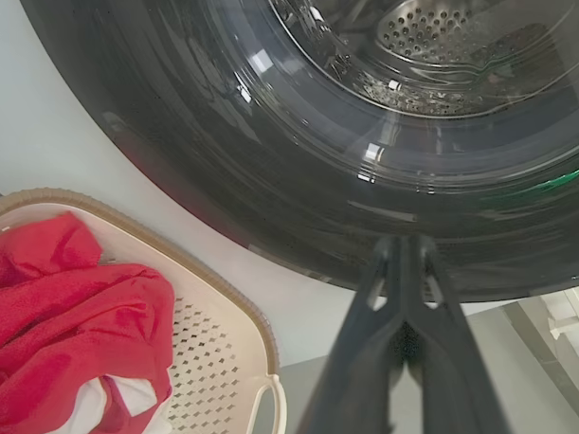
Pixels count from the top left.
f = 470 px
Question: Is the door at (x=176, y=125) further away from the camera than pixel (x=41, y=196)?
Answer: No

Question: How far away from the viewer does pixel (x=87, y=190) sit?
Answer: 45.6 cm

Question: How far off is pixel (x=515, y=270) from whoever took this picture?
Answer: 33.2 cm

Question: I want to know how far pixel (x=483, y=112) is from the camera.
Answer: 32.6 cm

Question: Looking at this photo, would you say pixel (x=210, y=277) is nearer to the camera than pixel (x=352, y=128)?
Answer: No

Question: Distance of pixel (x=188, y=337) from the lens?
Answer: 53.3 cm

